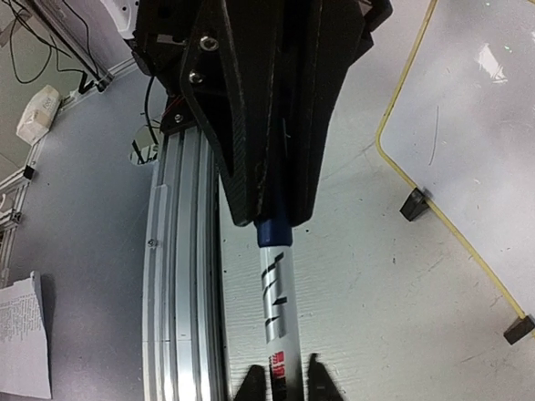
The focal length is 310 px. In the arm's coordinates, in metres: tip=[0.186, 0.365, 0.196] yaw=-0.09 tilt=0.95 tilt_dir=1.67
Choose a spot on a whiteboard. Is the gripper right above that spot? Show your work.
Whiteboard: pixel (485, 125)
Spot straight below the gripper: (291, 376)
Error right in the image: about 0.145 m
Error up in the image: about 0.167 m
Image right, in the arm's axes = (cos(yaw), sin(yaw)) = (cos(-0.09), sin(-0.09)) = (0.996, -0.090)
Image up, in the arm's axes = (-sin(yaw), cos(yaw)) = (0.090, 0.996)
Move = error right * image right + error up * image up = 0.145 * (0.996, -0.090) + 0.167 * (0.090, 0.996) = (0.159, 0.153) m
New position = tip + move = (0.186, 0.365) + (0.159, 0.153) = (0.345, 0.518) m
Distance to move = sqrt(0.159^2 + 0.153^2) = 0.221 m
Lined up (within 0.02 m)? 0.221 >= 0.02, so no
